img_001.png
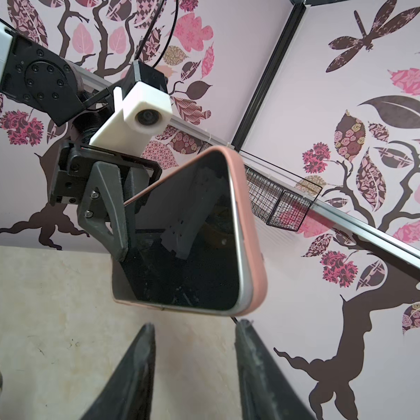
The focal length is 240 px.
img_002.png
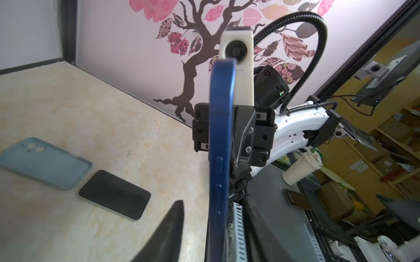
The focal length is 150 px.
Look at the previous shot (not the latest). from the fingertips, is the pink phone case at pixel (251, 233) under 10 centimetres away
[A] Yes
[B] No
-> [A]
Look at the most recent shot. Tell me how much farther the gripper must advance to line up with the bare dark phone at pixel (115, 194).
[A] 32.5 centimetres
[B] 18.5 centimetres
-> [B]
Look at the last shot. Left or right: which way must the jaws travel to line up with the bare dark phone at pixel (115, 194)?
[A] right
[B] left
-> [B]
